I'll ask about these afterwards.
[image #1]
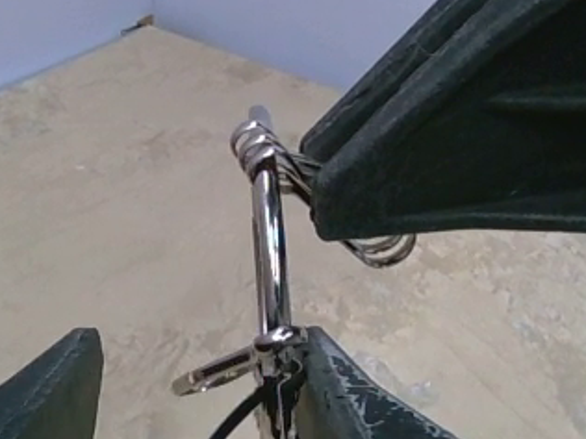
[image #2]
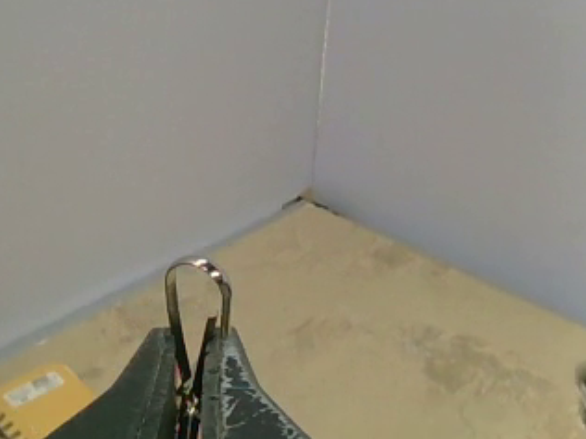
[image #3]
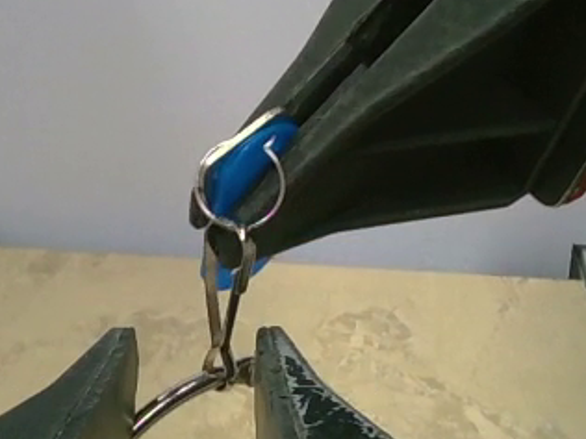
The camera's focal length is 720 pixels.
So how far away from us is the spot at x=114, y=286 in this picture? Approximately 73.4 cm.
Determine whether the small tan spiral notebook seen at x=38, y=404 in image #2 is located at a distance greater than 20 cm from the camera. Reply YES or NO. YES.
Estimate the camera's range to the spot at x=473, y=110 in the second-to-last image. Somewhere near 81.3 cm.
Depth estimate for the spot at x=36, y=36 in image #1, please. Maybe 72.1 cm.
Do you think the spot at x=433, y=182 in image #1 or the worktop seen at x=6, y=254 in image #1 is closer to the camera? The spot at x=433, y=182 in image #1 sits closer.
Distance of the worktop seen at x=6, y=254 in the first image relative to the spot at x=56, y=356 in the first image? Best guess: 38.7 cm.
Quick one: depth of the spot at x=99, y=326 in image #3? The depth is 67.1 cm.
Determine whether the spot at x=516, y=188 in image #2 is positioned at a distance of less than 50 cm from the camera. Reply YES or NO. NO.
